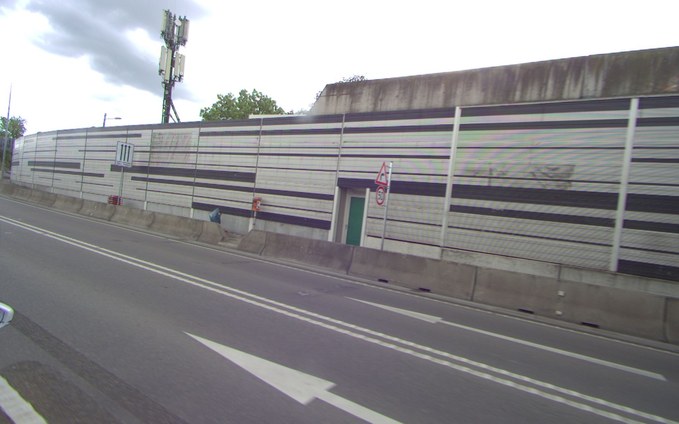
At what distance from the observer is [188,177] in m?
16.8

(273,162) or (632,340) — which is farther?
(273,162)

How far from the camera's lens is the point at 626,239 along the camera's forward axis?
8216 mm

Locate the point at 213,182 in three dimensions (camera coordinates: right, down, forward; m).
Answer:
(-5.77, -1.71, 15.83)

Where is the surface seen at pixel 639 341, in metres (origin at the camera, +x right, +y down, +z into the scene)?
(5.56, 2.15, 6.49)

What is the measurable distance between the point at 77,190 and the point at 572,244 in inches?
1071

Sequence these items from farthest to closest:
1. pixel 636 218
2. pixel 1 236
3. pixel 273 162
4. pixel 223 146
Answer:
pixel 223 146 > pixel 273 162 > pixel 1 236 > pixel 636 218

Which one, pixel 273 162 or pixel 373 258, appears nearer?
pixel 373 258

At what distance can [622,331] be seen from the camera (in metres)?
6.94

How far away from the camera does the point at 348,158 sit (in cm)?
1216

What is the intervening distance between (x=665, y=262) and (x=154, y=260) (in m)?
12.0

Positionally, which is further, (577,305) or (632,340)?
(577,305)

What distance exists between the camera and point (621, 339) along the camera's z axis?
645 centimetres

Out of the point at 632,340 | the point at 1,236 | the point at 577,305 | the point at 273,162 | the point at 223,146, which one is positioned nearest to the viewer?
the point at 632,340

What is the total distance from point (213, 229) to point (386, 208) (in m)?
6.98

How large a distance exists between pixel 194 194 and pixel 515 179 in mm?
13618

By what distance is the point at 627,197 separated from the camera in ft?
26.9

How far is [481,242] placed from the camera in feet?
32.3

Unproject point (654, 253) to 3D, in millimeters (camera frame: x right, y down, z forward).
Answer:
(7125, 699, 7933)

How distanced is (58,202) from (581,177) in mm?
26235

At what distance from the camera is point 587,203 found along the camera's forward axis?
8596 mm

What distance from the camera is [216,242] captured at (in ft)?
43.9

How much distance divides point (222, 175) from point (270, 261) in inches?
249
